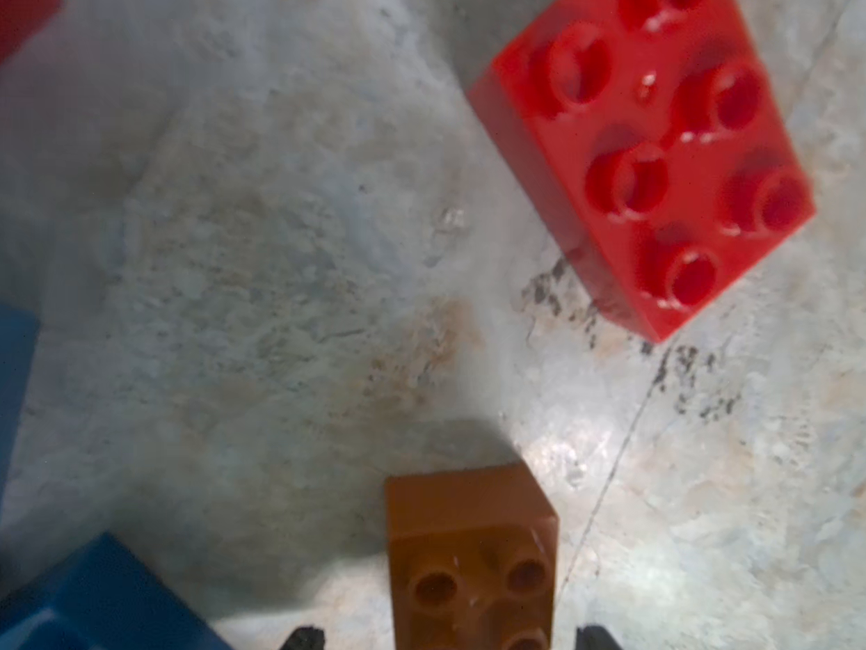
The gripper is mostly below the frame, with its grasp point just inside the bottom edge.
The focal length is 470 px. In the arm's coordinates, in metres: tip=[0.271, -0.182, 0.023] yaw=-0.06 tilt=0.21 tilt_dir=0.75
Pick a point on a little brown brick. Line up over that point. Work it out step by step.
Little brown brick: pixel (471, 573)
Where the gripper would land: (448, 643)
Gap right in the image ≈ 0.004 m
Gap up in the image ≈ 0.019 m
Image right, in the arm's axes = (cos(yaw), sin(yaw)) = (cos(-0.06), sin(-0.06)) = (0.998, -0.060)
Image up, in the arm's axes = (-sin(yaw), cos(yaw)) = (0.060, 0.998)
Move = gap right * image right + gap up * image up = 0.004 * (0.998, -0.060) + 0.019 * (0.060, 0.998) = (0.005, 0.019) m
Target = tip + move = (0.271, -0.182) + (0.005, 0.019) = (0.276, -0.163) m
Distance to move = sqrt(0.005^2 + 0.019^2) = 0.01965 m
Lined up before the move (within 0.02 m)? 0.01965 < 0.02, so yes
